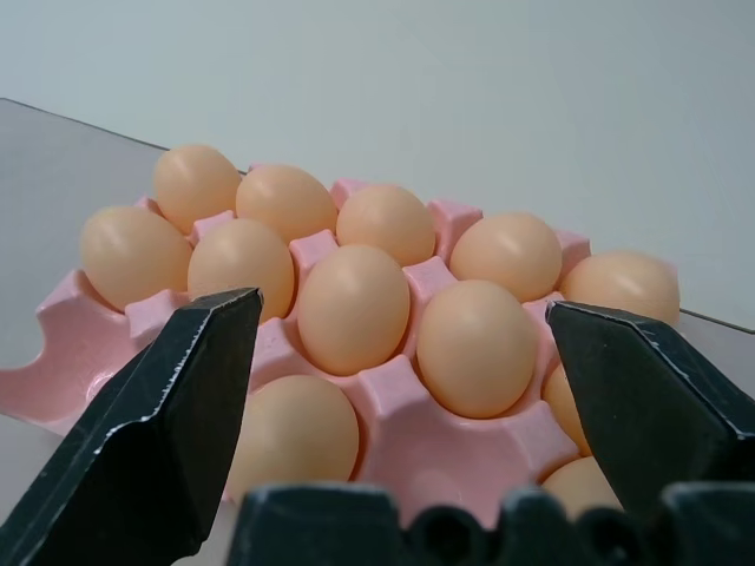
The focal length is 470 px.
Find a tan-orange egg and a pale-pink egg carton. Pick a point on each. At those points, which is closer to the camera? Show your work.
Tan-orange egg: pixel (135, 254), depth ≈ 17.8 cm
Pale-pink egg carton: pixel (433, 456), depth ≈ 14.5 cm
Depths: 14.5 < 17.8
Answer: pale-pink egg carton
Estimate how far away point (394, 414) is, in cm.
14.1
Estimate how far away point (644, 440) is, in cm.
7.1
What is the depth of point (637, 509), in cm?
7.3
